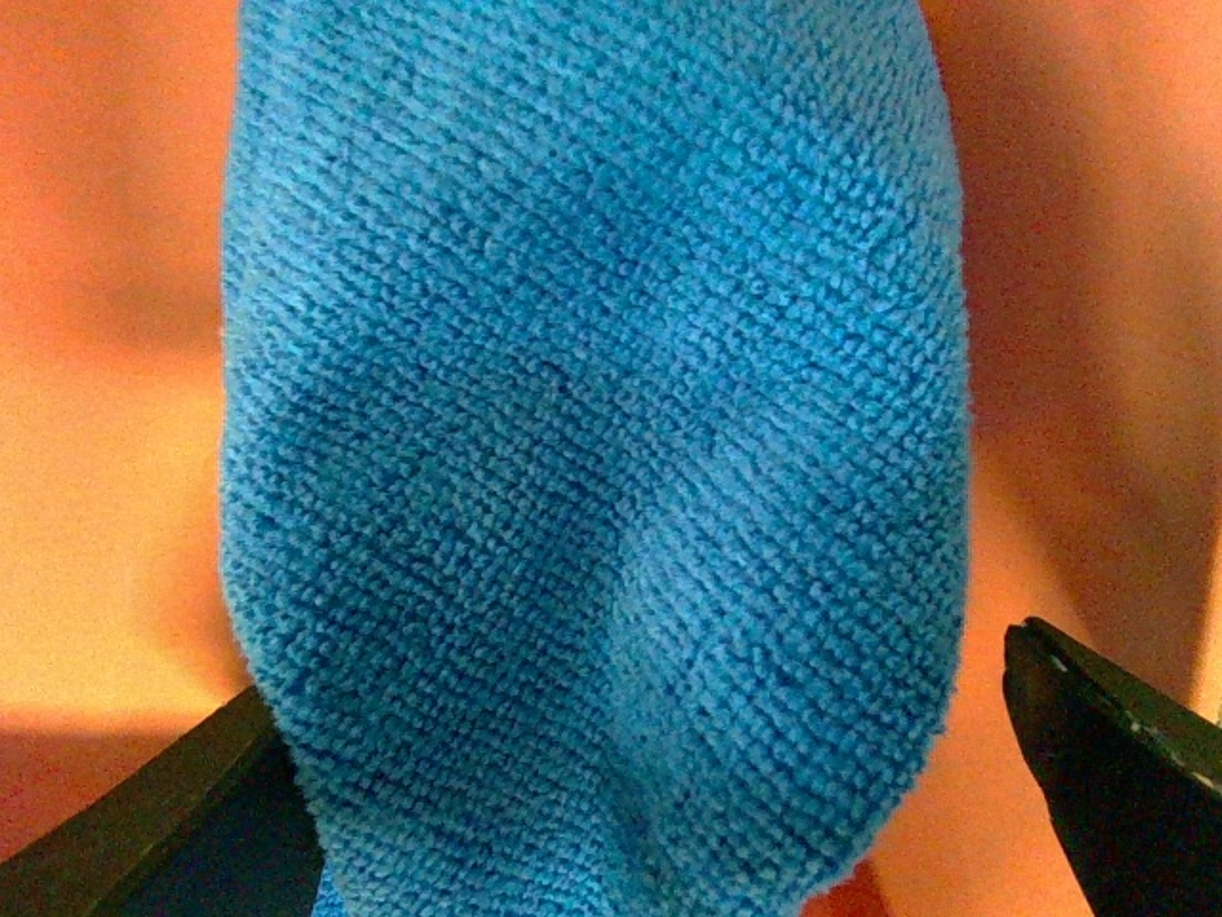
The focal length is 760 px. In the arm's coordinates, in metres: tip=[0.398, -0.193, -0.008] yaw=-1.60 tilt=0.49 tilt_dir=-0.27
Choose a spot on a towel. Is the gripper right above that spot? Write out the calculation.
Towel: at (592, 459)
Spot straight below the gripper: (671, 638)
Offset right in the picture: about -0.013 m
Offset up in the picture: about 0.024 m
Picture right, in the arm's axes = (cos(yaw), sin(yaw)) = (cos(-1.60), sin(-1.60)) = (-0.029, -1.000)
Picture up, in the arm's axes = (-sin(yaw), cos(yaw)) = (1.000, -0.029)
Move = offset right * picture right + offset up * picture up = -0.013 * (-0.029, -1.000) + 0.024 * (1.000, -0.029) = (0.024, 0.012) m
New position = tip + move = (0.398, -0.193) + (0.024, 0.012) = (0.422, -0.181) m
Length of the move = sqrt(0.024^2 + 0.012^2) = 0.027 m
Lined up (within 0.02 m)? 0.027 >= 0.02, so no
